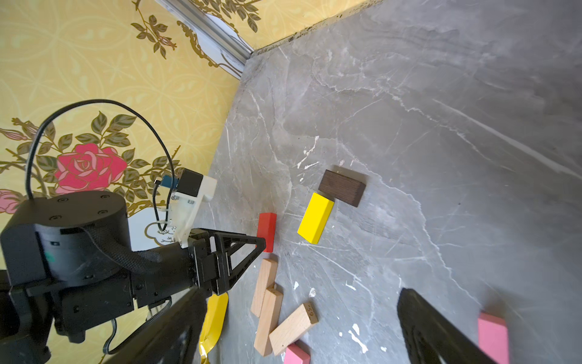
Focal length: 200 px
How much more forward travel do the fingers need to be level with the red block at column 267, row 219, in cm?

21.7 centimeters

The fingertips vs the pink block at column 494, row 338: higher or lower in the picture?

higher

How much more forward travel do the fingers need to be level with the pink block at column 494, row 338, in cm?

1.9 centimeters

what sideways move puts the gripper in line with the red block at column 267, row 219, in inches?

2.0 inches to the left

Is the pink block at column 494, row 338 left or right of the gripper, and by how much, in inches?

5.3 inches to the right

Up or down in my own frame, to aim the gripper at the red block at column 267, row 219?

down

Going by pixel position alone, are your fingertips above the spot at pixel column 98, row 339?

yes

